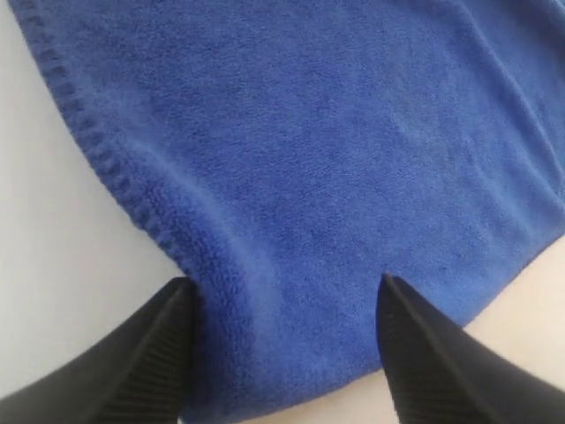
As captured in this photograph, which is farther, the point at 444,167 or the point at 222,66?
the point at 444,167

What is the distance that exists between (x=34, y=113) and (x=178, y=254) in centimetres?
5.2

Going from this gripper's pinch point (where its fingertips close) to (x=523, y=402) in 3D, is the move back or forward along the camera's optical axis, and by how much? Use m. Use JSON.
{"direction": "back", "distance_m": 0.056}

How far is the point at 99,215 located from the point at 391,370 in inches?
3.42

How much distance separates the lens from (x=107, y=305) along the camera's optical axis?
0.386ft

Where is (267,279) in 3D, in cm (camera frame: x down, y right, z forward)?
(2.9, -0.4, 14.5)

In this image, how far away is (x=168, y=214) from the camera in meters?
0.12

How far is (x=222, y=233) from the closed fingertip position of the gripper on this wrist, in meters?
0.03

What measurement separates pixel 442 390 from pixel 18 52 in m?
0.13

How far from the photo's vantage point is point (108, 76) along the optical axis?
126mm

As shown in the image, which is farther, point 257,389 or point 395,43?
point 395,43

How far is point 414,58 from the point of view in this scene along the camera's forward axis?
220 millimetres

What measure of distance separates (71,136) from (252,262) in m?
0.06

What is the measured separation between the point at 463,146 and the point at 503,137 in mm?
43

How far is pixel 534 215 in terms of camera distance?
0.900 feet

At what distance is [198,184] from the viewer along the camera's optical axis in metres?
0.14

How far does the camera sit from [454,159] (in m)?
0.23

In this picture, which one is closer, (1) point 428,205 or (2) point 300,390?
(2) point 300,390

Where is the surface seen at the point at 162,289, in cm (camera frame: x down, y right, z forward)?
(2.4, -2.9, 10.6)

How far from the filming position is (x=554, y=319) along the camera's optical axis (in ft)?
0.92

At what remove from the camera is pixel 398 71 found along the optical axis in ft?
0.69

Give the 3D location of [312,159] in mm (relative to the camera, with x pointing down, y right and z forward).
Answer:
(-13, 13, 171)

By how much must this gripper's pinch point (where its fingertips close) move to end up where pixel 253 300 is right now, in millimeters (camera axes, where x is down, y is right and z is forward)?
(0, -10, 8)

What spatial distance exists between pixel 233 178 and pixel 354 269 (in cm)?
6.5

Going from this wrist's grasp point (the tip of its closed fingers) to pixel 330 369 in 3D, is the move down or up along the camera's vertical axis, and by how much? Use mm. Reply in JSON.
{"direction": "down", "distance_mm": 30}

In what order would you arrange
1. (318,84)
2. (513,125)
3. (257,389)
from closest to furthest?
(257,389), (318,84), (513,125)

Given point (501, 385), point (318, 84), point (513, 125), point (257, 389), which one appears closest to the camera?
point (501, 385)
